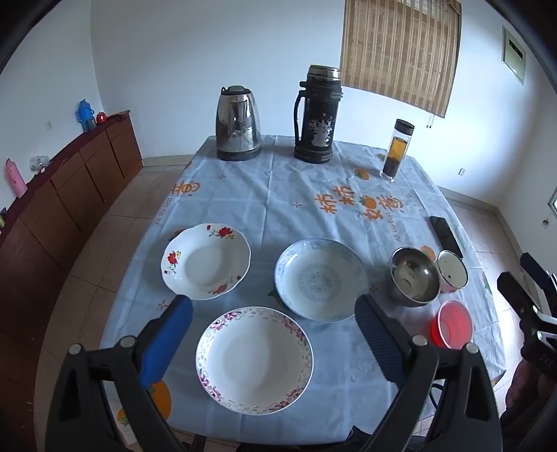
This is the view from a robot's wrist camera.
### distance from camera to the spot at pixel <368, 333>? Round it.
I'd estimate 0.09 metres.

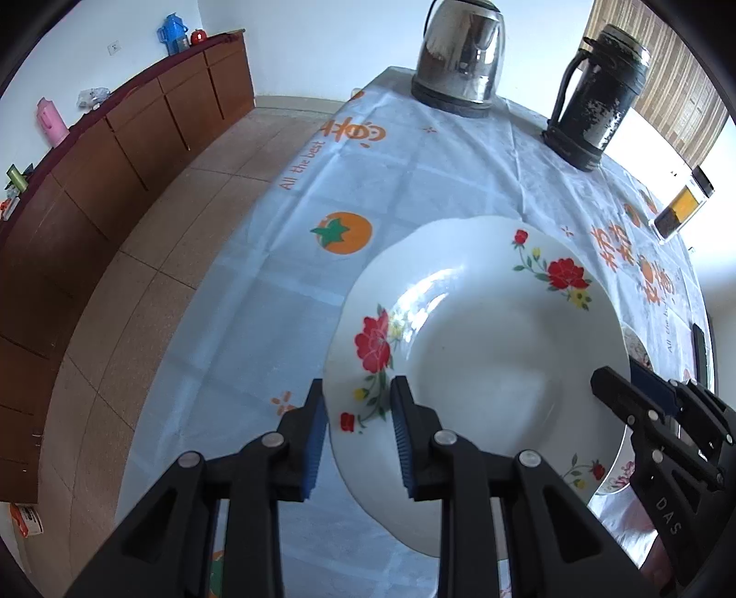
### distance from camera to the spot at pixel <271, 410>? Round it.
I'd estimate 0.20 metres.

